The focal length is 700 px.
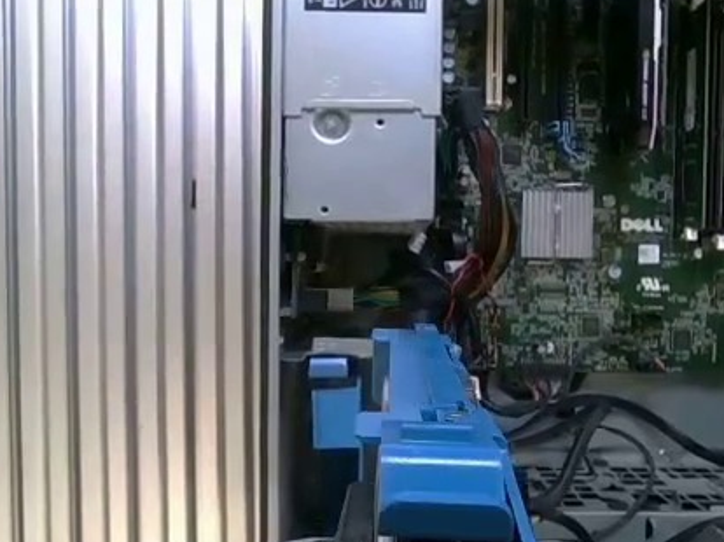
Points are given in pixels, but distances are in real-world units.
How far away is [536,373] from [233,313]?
0.650 ft

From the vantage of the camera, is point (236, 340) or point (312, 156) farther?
point (236, 340)

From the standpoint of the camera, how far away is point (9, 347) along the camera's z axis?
1.494 ft

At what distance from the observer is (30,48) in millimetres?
454

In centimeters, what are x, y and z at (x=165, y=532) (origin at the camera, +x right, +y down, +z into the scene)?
(-13.0, 17.3, 45.2)

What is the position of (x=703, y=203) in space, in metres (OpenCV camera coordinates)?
(0.203, -0.040, 0.409)

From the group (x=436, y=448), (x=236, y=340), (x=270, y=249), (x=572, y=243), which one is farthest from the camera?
(x=236, y=340)

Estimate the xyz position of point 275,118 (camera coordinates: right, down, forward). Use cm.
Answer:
(-3.5, -6.2, 28.6)

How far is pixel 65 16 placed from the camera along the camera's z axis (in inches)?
17.95

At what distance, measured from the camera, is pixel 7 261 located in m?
0.46

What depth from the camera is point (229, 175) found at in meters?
0.46

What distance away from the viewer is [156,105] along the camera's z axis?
1.499ft

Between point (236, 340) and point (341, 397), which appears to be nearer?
point (341, 397)

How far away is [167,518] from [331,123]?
301 millimetres

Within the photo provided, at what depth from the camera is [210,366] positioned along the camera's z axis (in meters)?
0.46

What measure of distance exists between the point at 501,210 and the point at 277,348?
148 mm

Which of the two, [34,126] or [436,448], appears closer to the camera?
[436,448]

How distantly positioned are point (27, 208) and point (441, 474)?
0.42 meters

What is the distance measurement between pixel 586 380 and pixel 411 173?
0.23 meters

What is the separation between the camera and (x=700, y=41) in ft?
1.38

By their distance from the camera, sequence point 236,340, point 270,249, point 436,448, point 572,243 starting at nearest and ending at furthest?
point 436,448
point 270,249
point 572,243
point 236,340

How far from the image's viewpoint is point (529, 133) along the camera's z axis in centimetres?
43.2

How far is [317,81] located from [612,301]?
24.8cm
